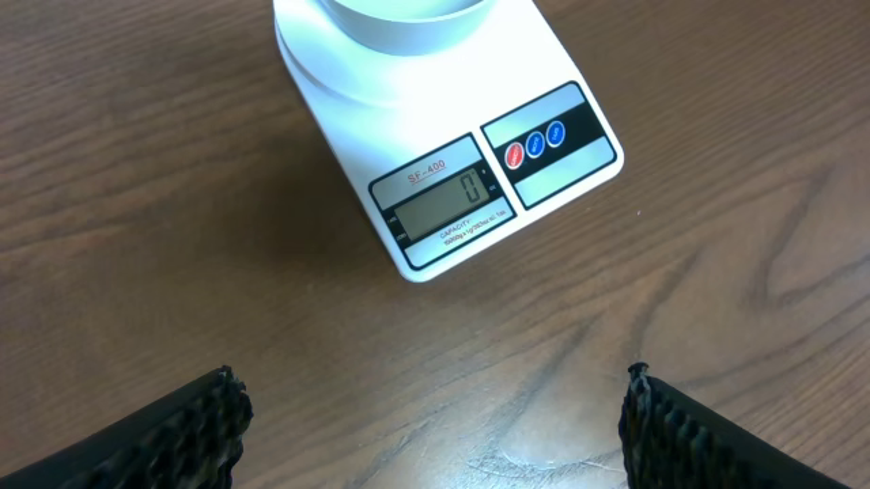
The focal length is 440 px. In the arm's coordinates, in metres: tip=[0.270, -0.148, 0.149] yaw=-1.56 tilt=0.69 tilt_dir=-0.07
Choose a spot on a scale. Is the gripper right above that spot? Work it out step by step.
Scale: pixel (454, 107)
Where the gripper would land: (416, 368)
Gap right in the image ≈ 0.018 m
Gap up in the image ≈ 0.145 m
Image right, in the arm's axes = (cos(yaw), sin(yaw)) = (cos(-1.56), sin(-1.56)) = (0.011, -1.000)
Image up, in the arm's axes = (-sin(yaw), cos(yaw)) = (1.000, 0.011)
Move = gap right * image right + gap up * image up = 0.018 * (0.011, -1.000) + 0.145 * (1.000, 0.011) = (0.145, -0.016) m
New position = tip + move = (0.270, -0.148) + (0.145, -0.016) = (0.415, -0.164) m
Length of the move = sqrt(0.145^2 + (-0.016)^2) = 0.146 m
Lined up (within 0.02 m)? 0.146 >= 0.02, so no
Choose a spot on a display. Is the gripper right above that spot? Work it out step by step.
Display: pixel (460, 194)
Where the gripper would land: (416, 368)
Gap right in the image ≈ 0.022 m
Gap up in the image ≈ 0.095 m
Image right, in the arm's axes = (cos(yaw), sin(yaw)) = (cos(-1.56), sin(-1.56)) = (0.011, -1.000)
Image up, in the arm's axes = (-sin(yaw), cos(yaw)) = (1.000, 0.011)
Move = gap right * image right + gap up * image up = 0.022 * (0.011, -1.000) + 0.095 * (1.000, 0.011) = (0.095, -0.021) m
New position = tip + move = (0.270, -0.148) + (0.095, -0.021) = (0.365, -0.169) m
Length of the move = sqrt(0.095^2 + (-0.021)^2) = 0.097 m
Lined up (within 0.02 m)? 0.097 >= 0.02, so no
